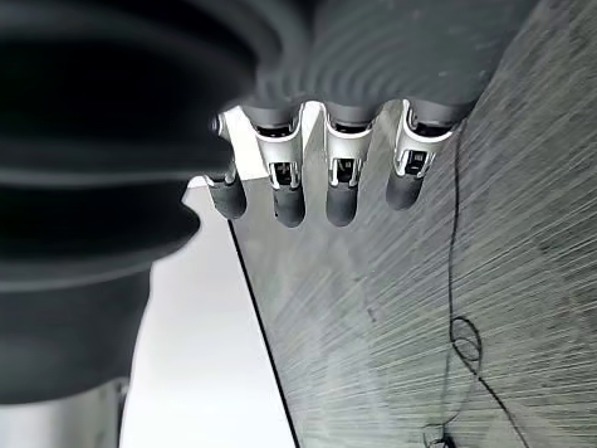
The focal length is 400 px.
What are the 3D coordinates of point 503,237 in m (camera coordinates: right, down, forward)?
(0.454, 0.030, 0.869)

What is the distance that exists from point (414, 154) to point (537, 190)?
0.78 meters

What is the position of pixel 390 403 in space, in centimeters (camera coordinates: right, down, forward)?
(35.0, 68.2, 143.4)

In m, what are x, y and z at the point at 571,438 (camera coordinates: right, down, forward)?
(0.574, 0.449, 0.772)

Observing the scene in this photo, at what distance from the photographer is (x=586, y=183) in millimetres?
699

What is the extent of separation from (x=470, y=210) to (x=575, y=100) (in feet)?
1.02

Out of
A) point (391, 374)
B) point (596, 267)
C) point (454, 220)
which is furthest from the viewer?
point (391, 374)

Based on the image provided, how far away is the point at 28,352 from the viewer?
8.9 centimetres

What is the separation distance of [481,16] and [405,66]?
0.045 ft

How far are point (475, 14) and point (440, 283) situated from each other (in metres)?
1.09

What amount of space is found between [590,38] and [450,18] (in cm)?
80.2

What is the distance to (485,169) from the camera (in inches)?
35.16

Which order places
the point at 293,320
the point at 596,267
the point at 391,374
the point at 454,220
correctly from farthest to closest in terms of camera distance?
the point at 293,320 → the point at 391,374 → the point at 454,220 → the point at 596,267

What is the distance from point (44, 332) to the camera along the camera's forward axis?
6.7 cm

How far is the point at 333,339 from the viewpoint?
1.84 metres

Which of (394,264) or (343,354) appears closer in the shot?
(394,264)

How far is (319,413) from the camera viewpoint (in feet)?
7.34

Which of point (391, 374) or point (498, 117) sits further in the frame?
point (391, 374)

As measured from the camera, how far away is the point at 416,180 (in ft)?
0.53

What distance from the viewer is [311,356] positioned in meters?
2.17

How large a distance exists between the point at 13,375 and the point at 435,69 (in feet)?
0.43

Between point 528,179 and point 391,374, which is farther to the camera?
point 391,374

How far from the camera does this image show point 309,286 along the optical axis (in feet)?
6.60
